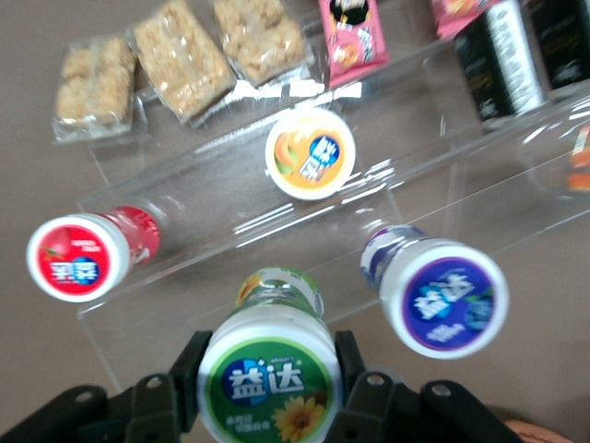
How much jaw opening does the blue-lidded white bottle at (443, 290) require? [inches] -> 2.1 inches
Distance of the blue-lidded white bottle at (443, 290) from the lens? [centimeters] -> 16.1 centimeters
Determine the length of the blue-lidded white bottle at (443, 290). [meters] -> 0.088 meters
